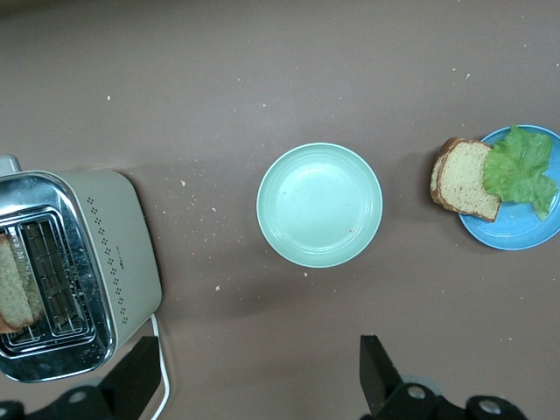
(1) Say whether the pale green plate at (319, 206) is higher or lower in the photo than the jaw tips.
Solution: higher
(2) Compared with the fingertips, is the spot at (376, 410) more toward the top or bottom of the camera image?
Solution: bottom
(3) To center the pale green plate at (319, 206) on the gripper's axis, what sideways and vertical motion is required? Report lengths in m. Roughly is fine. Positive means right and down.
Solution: 0.07, -0.04
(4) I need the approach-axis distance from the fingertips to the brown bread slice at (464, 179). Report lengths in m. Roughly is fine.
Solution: 0.34
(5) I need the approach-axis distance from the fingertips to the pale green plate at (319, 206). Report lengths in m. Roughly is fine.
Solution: 0.39
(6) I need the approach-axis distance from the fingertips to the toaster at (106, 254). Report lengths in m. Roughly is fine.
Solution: 0.25
